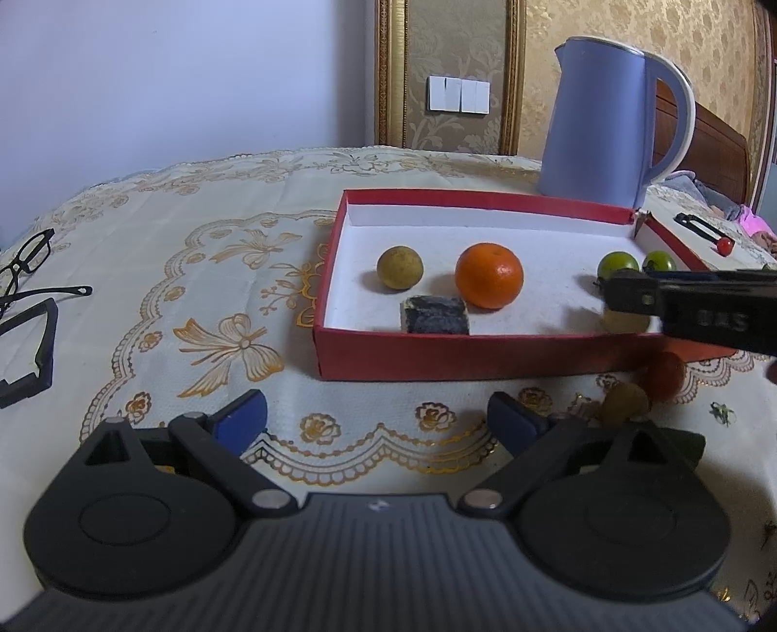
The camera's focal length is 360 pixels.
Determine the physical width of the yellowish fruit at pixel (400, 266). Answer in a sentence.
In reality, the yellowish fruit at pixel (400, 266) is 1.1 inches wide.
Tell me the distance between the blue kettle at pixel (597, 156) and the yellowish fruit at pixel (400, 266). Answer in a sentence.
The Euclidean distance from the blue kettle at pixel (597, 156) to the yellowish fruit at pixel (400, 266) measures 12.1 inches.
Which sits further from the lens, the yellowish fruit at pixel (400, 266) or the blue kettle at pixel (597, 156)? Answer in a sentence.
Of the blue kettle at pixel (597, 156) and the yellowish fruit at pixel (400, 266), the one sitting further away is the blue kettle.
